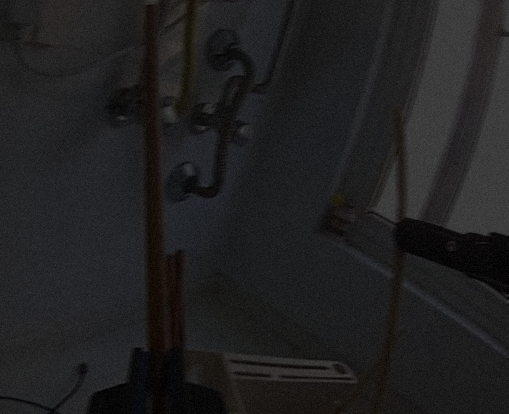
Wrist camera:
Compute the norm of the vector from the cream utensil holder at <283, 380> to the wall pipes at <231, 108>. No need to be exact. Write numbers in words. thirty-one centimetres
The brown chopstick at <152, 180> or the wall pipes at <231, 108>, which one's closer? the brown chopstick
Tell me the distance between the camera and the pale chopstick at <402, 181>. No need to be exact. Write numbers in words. twenty-two centimetres
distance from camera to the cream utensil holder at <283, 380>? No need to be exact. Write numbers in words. thirty-three centimetres
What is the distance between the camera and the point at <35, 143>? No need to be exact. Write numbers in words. thirty-three centimetres
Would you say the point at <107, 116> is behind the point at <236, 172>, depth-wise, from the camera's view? no
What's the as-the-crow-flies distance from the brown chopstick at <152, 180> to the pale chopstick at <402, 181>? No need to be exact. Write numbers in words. sixteen centimetres
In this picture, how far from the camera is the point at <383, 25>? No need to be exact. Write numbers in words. sixty centimetres
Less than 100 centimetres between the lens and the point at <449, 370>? yes
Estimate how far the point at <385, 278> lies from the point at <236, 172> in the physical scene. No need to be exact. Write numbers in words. thirty-three centimetres
